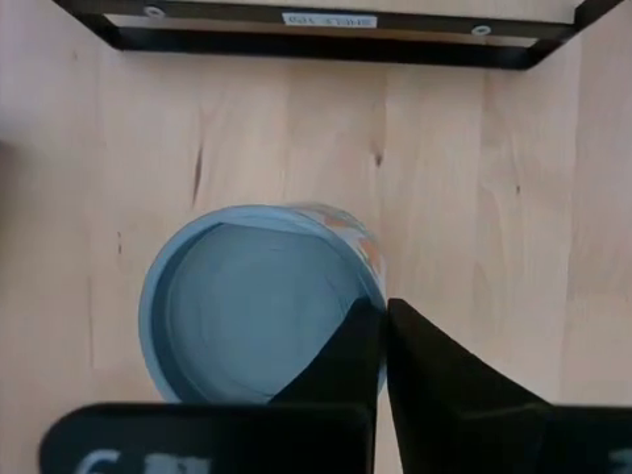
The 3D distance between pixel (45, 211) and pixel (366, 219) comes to 6.2 inches.
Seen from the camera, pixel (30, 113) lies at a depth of 8.5 inches.
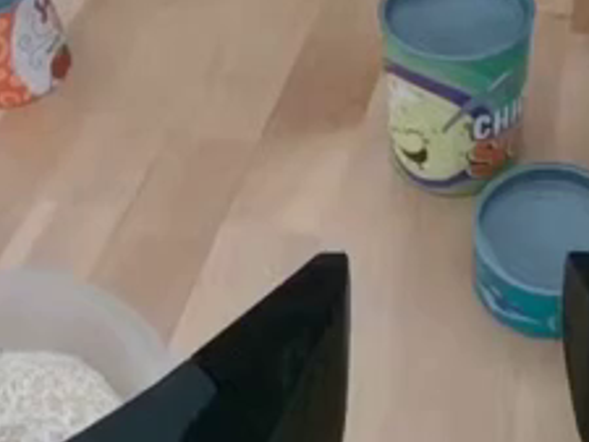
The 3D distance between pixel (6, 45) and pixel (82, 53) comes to 2.2 inches.
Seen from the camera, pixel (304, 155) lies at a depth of 16.3 inches.
